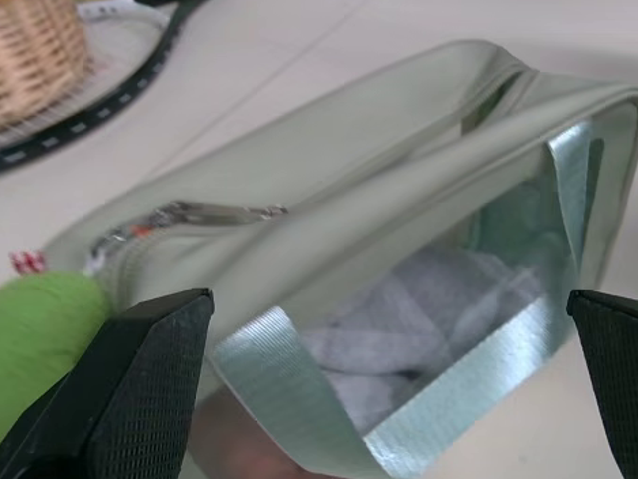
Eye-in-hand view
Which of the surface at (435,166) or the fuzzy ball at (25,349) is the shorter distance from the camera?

the fuzzy ball at (25,349)

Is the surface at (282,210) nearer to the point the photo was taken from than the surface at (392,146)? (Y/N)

Y

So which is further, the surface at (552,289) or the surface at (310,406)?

the surface at (552,289)

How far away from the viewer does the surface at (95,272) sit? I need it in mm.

161 mm

